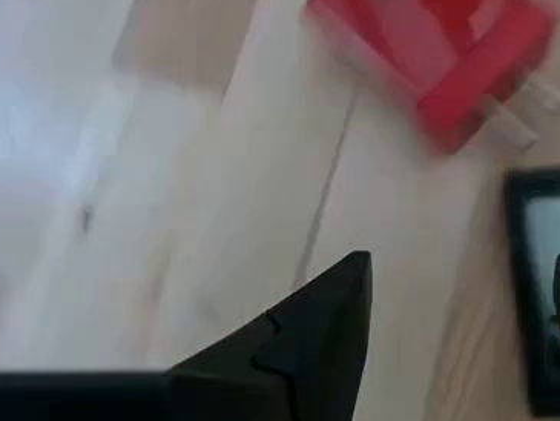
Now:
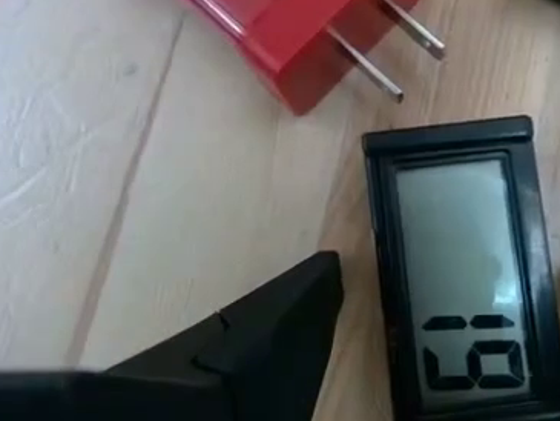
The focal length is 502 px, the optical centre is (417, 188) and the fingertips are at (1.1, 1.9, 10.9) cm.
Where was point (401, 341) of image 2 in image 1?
[532, 331]
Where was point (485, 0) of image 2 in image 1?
out of view
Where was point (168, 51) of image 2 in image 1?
[346, 113]
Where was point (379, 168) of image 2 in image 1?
[516, 196]
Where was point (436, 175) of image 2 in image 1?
[559, 203]
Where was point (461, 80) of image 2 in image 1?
out of view
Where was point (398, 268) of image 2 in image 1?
[530, 274]
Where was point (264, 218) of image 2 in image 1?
[420, 237]
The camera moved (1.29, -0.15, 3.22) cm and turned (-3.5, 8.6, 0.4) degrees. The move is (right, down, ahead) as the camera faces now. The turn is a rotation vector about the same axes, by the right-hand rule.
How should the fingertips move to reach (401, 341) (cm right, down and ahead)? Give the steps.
Match in image 1: (532, 331)
Lens distortion: small
Corrected for the turn = (532, 331) rotated by (3.5, -8.6, -0.4) degrees = (454, 295)
Disparity in x = 454 - 401 = 53 px
Pixels from centre = 454 - 417 = 37 px
Depth = (focal length · move right - pixels from centre · move ahead) / disparity = (502 · 1.29 - 37 · 3.22) / 53 = (647.58 - 119.14) / 53 = 528.44 / 53 = 10.0 cm
Right of the camera = (x - centre x) · depth / focal length = (401 - 417) · 10.0 / 502 = -0.3 cm
Down from the camera = (y - centre y) · depth / focal length = (341 - 188) · 10.0 / 502 = 3.0 cm
Offset = (right, down, depth) - fingertips = (-0.3, 3.0, 10.0) - (1.1, 1.9, 10.9) = (-1.4, 1.1, -0.9) cm
Would the fingertips close on that exact spot? yes
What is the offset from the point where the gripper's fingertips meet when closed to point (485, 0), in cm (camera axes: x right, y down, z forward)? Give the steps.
Match in image 1: out of view, so can't triangulate
Depth by eye ≈ 11.6 cm
Right of the camera = (x - centre x) · depth / focal length = (485 - 417) · 11.6 / 502 = 1.6 cm
Down from the camera = (y - centre y) · depth / focal length = (0 - 188) · 11.6 / 502 = -4.3 cm
Offset = (right, down, depth) - fingertips = (1.6, -4.3, 11.6) - (1.1, 1.9, 10.9) = (0.5, -6.2, 0.7) cm
Would the fingertips close on that exact spot? no
